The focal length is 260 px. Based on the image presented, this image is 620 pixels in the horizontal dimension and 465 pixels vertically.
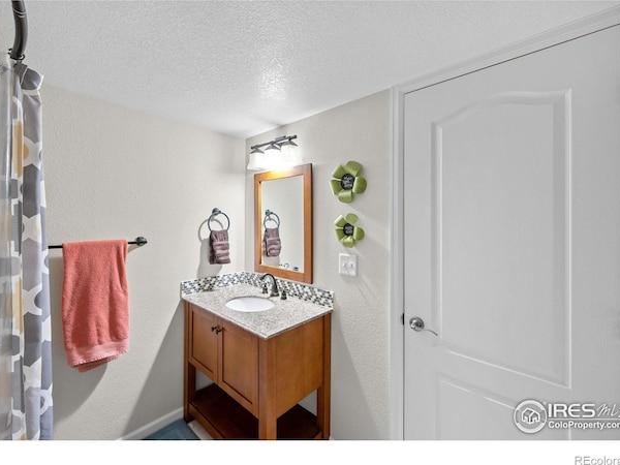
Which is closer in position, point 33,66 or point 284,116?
point 33,66

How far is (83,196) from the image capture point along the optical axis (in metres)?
1.45

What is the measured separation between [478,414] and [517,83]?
1.38m

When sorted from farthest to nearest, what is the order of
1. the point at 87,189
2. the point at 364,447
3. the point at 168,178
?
the point at 168,178
the point at 87,189
the point at 364,447

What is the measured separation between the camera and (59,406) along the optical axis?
4.54ft

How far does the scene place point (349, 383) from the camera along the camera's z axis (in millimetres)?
1531

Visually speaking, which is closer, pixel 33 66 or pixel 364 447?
pixel 364 447

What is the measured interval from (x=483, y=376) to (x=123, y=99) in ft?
7.58

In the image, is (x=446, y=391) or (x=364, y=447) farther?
(x=446, y=391)

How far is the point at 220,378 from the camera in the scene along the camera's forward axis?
155cm

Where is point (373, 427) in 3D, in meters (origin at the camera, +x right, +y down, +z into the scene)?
(0.35, 1.07, 1.42)

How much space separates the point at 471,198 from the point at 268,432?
146 cm

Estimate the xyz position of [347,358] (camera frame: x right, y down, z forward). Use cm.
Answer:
(22, 75, 154)

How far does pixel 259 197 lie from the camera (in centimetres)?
208

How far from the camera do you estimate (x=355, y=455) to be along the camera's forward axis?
69cm

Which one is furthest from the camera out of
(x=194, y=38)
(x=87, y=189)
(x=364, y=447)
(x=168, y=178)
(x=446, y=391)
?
(x=168, y=178)

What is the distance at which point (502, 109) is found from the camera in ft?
3.42

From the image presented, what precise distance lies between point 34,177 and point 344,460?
4.05 ft

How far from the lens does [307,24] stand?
3.05 feet

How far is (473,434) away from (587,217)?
0.99 m

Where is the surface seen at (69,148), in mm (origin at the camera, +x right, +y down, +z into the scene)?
(-1299, -456, 1403)

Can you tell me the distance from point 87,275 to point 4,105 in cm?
95

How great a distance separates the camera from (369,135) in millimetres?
1439
